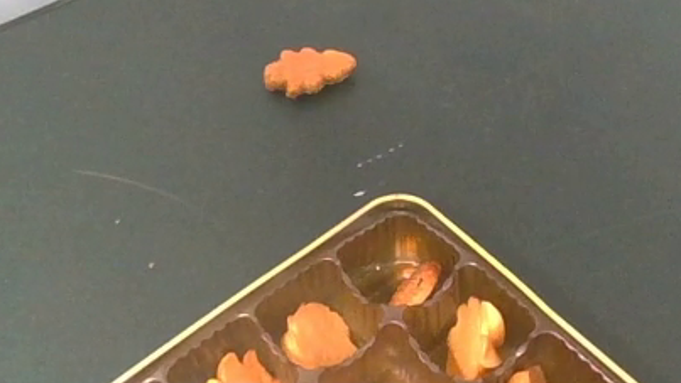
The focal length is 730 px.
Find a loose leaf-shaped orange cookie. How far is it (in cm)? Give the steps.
Position in the image: (311, 71)
Endpoints: (263, 77), (356, 66)
Size in pixels = √((356 − 263)² + (77 − 66)²) = 94 px
Physical size ≈ 5.7 cm
Distance from the camera = focal length × physical size ÷ size in pixels = 730 × 5.7 ÷ 94 = 44.3 cm
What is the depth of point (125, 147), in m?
0.434
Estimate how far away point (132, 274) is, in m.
0.376
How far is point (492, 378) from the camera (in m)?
0.280
